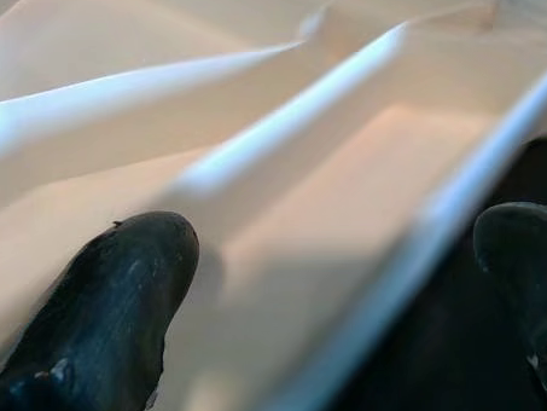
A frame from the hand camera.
How far away from the viewer does pixel (339, 202) sit? 14.5 cm
does the camera sit more than 26 cm from pixel (307, 180) No
Distance of pixel (103, 366) from the lens? 6.4 cm
Distance between pixel (312, 59) and pixel (339, 202) please 8.0 cm
What depth does the camera see pixel (533, 279) at? 8.0 cm
what is distance of pixel (102, 314) to the camera 6.6 cm
Estimate the distance from the camera to pixel (312, 59). 19.8 cm
In three-dimensional space, how far apart are pixel (103, 366) and pixel (102, 314)? 0.7 cm
